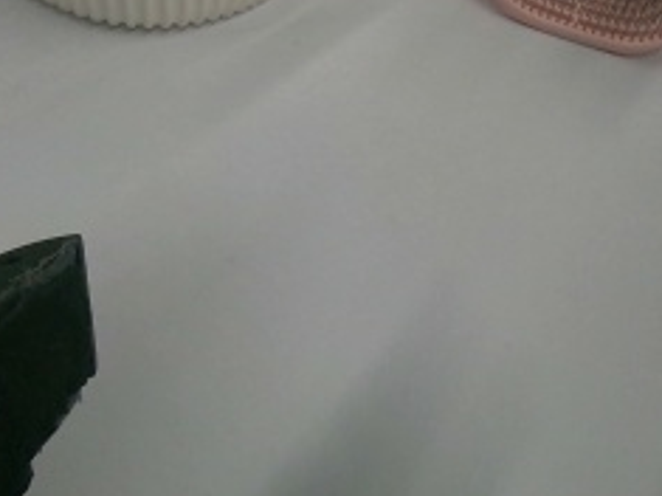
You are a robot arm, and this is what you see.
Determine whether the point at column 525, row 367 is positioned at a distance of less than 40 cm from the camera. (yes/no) yes
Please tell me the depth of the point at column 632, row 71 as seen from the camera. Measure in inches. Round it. I'd estimate 12 in.
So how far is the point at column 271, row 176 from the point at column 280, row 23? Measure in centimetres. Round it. About 10 cm apart.
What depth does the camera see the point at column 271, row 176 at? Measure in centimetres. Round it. I'd say 22 cm.
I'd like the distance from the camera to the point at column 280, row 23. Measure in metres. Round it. Around 0.28 m.
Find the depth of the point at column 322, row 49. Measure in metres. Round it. Close to 0.27 m.
